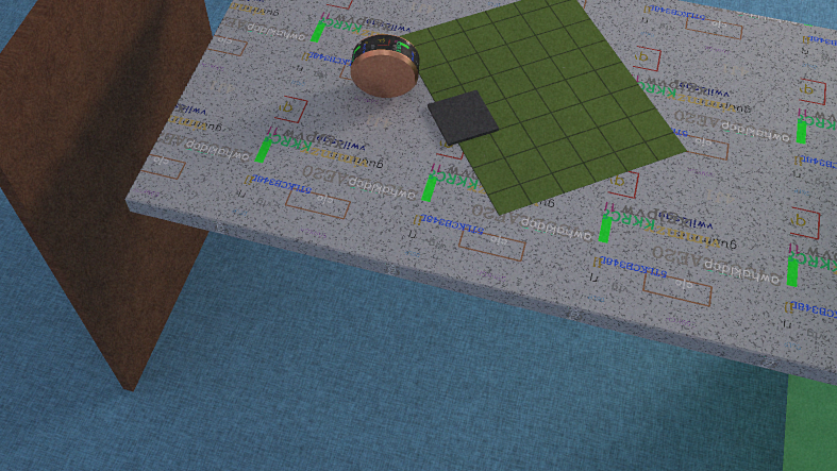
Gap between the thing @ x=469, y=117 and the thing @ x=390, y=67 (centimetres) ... 2.7 centimeters
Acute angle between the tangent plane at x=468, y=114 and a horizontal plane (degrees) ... 0 deg
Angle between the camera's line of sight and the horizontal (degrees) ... 57 deg
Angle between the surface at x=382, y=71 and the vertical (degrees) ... 0 deg
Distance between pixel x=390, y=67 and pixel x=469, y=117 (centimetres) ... 11.7 centimeters
